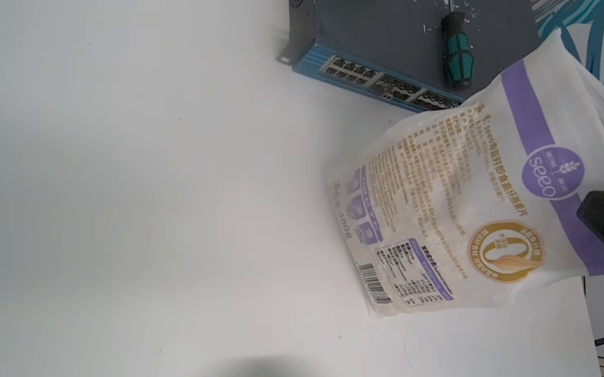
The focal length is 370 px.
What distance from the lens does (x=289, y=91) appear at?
406 millimetres

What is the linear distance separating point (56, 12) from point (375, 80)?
318 mm

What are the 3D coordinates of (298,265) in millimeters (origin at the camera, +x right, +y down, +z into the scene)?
(-6, 69, 346)

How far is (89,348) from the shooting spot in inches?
8.98

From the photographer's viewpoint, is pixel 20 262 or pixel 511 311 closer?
pixel 20 262

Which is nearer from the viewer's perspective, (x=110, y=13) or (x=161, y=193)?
(x=161, y=193)

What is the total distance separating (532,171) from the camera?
26.3cm

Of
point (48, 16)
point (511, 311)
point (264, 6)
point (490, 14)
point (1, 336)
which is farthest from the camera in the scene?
point (490, 14)

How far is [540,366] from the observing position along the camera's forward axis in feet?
1.672

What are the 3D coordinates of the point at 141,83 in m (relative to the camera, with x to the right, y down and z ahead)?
(-0.137, -0.082, 0.312)

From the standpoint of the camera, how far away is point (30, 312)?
0.215m

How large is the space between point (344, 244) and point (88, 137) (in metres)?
0.252

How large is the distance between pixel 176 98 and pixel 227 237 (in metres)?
0.123

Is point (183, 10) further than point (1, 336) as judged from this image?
Yes

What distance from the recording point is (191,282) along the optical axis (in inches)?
11.15

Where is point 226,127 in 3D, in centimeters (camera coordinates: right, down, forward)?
(-7.2, -5.1, 34.7)

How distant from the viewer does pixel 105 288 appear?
9.68 inches

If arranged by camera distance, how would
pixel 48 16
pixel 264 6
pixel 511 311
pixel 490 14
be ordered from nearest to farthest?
pixel 48 16
pixel 264 6
pixel 511 311
pixel 490 14

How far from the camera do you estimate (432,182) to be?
0.305 meters

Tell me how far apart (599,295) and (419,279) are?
0.512 m

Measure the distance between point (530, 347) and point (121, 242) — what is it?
0.522 m

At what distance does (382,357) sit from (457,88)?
302 millimetres

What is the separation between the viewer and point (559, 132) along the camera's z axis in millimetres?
254
